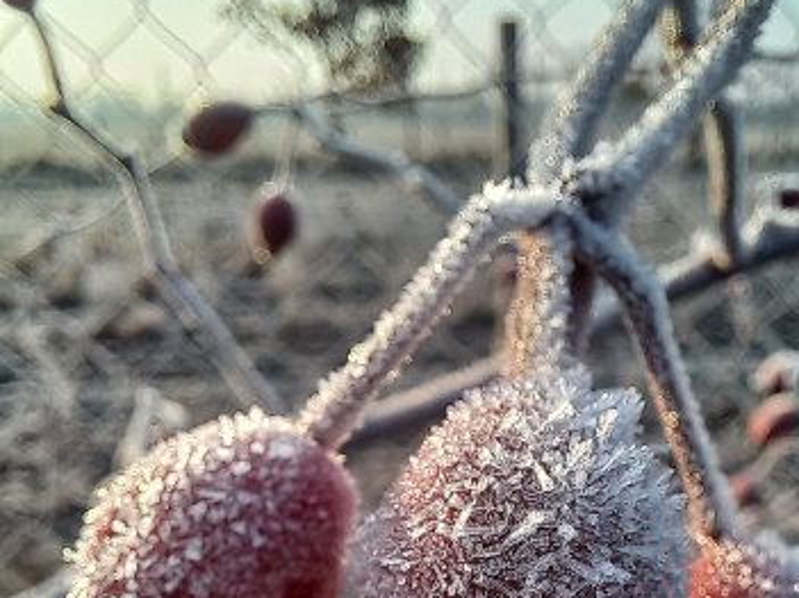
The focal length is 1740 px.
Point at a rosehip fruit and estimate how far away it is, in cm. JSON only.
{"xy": [529, 590], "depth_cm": 6.7}
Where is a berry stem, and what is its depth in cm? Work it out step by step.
Pixel: (162, 246)
Edge pixels: (30, 19), (267, 410)
Size in the image = √((267 - 30)² + (410 - 19)²) = 457 px
Actual size ≈ 3.4 cm
Depth = focal length · actual size / size in the image = 1740 · 3.4 / 457 = 12.9 cm
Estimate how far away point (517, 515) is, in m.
0.07
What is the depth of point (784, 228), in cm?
12.8
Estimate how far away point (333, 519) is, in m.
0.08
